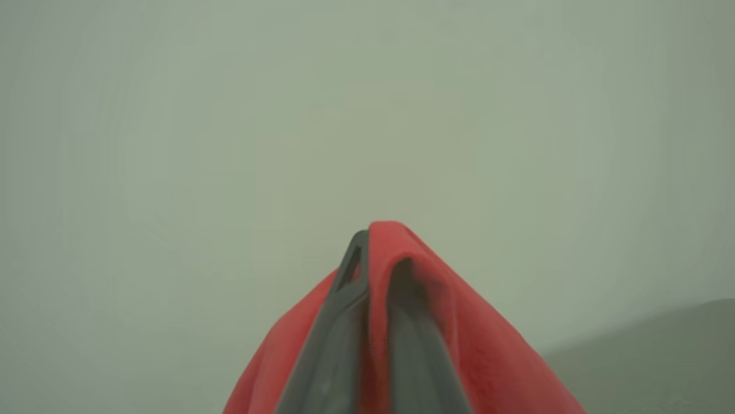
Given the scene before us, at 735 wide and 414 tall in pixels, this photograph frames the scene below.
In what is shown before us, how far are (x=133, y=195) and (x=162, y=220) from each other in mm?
36

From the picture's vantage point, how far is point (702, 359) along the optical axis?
403mm

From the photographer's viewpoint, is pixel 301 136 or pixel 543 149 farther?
pixel 543 149

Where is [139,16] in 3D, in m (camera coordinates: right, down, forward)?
(-0.216, -0.181, 0.337)

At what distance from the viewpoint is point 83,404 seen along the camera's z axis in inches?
15.53

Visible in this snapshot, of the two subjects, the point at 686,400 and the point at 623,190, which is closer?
the point at 686,400

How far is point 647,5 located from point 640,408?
1.728 ft

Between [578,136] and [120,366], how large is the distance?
66.7 centimetres

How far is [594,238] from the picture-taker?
1.677 ft

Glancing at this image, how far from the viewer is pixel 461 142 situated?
43.4cm

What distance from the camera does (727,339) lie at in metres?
0.437

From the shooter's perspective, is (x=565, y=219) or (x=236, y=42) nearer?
(x=236, y=42)

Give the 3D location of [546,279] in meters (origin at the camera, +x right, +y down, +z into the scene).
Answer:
(0.285, 0.114, 0.507)

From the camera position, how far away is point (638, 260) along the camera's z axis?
54.5 cm

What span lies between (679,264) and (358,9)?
2.326ft

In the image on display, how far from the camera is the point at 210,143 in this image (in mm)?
375

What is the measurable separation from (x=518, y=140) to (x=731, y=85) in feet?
1.389

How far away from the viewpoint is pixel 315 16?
37.0 centimetres

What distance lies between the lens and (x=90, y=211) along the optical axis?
0.362 m

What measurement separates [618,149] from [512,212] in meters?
0.196

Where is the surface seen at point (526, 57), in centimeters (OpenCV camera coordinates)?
(20.3, -19.1, 42.6)
